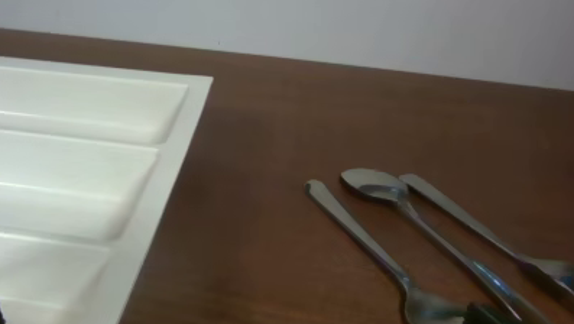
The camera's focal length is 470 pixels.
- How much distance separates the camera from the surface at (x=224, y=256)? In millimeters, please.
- 326 millimeters
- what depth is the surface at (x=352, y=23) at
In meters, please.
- 0.586 meters
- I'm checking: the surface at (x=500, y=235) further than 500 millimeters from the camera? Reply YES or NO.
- NO
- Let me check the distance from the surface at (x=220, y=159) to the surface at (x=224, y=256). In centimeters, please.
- 11.3 centimeters
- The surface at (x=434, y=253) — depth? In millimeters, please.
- 353 millimeters
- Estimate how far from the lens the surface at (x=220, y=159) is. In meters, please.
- 0.415 meters
